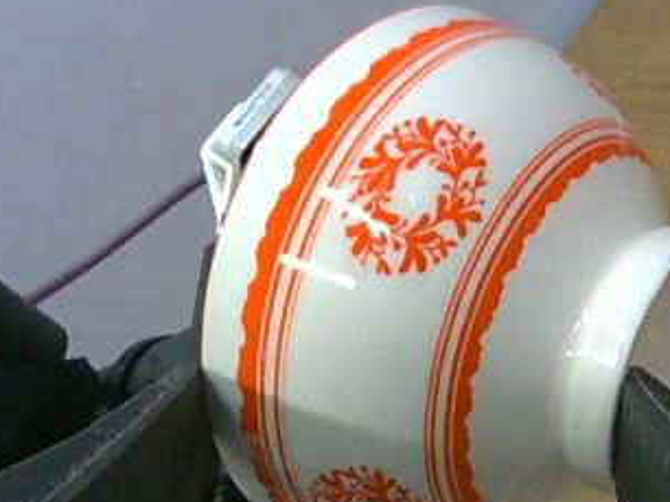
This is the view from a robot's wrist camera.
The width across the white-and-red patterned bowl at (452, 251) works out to 0.09 m.
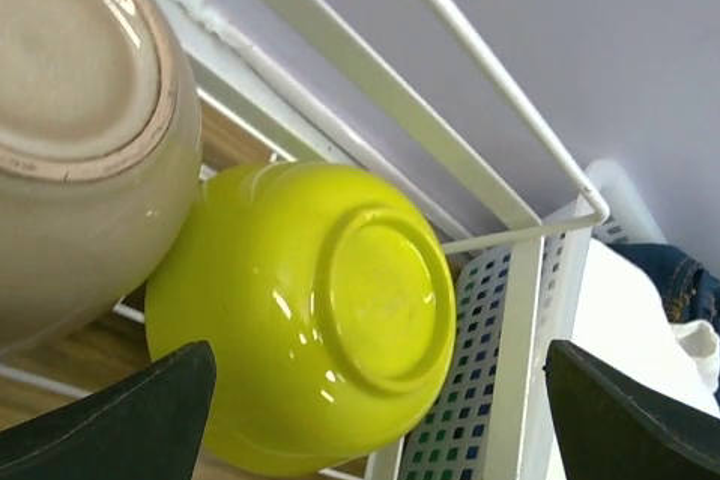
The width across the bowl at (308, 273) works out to 0.10 m.
